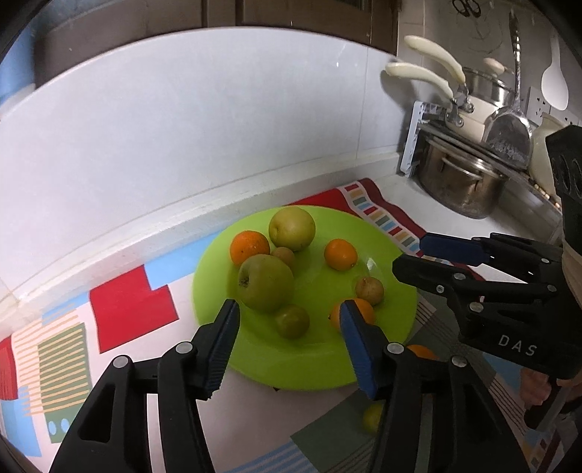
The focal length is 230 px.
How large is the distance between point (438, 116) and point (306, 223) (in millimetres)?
407

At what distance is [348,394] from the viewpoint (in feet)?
0.476

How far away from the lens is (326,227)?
27.8 centimetres

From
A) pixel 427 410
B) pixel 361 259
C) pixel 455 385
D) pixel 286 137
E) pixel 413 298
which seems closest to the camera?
pixel 455 385

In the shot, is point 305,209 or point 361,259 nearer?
point 361,259

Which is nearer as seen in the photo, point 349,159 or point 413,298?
point 413,298

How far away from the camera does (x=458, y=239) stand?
0.448 feet

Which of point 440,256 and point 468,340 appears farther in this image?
point 440,256

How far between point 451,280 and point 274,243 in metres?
0.179

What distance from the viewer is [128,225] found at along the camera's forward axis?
0.696 feet

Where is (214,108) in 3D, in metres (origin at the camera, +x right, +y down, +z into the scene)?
(-0.079, -0.134, 0.201)

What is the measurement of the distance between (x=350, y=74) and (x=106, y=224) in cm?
37.0

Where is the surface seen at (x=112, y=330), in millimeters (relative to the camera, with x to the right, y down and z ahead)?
(-187, 96, 170)

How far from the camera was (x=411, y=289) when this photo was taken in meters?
0.200

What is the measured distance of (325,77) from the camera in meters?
0.245

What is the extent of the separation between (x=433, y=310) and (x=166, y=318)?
277 millimetres

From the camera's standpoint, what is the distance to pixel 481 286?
0.082m

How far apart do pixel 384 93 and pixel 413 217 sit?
0.221m

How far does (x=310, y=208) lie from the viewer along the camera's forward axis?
29.7cm

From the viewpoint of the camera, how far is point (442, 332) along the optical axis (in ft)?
0.589

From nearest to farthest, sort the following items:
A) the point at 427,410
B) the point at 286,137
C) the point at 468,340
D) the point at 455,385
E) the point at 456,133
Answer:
the point at 455,385, the point at 468,340, the point at 427,410, the point at 286,137, the point at 456,133

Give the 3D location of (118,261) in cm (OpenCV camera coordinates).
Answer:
(-19.9, 2.7, 20.8)

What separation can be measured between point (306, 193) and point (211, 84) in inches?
7.78
